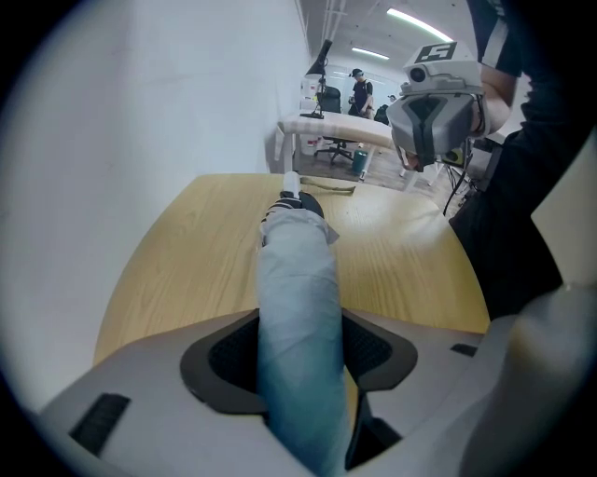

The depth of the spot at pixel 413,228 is 0.21 m.
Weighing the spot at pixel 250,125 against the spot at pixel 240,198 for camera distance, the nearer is the spot at pixel 240,198.
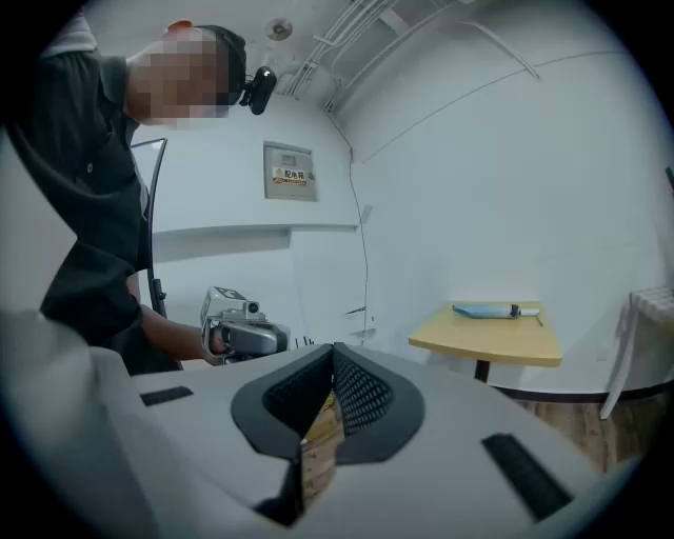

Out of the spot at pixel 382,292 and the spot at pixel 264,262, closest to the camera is the spot at pixel 264,262.
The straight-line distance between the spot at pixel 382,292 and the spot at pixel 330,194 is 1.03 m.
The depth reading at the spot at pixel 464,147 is 0.71 m.
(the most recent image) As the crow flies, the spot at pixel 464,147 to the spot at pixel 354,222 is 1.06 m.
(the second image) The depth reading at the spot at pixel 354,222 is 1.46 m.
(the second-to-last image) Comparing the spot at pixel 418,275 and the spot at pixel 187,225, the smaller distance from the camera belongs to the spot at pixel 418,275.
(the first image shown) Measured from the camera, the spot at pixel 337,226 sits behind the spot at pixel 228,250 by 0.03 m.
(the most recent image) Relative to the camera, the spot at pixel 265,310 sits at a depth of 1.12 m.
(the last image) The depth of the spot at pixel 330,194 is 1.35 m.
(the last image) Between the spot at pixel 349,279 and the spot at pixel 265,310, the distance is 0.74 m.
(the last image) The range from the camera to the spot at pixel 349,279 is 1.42 m.
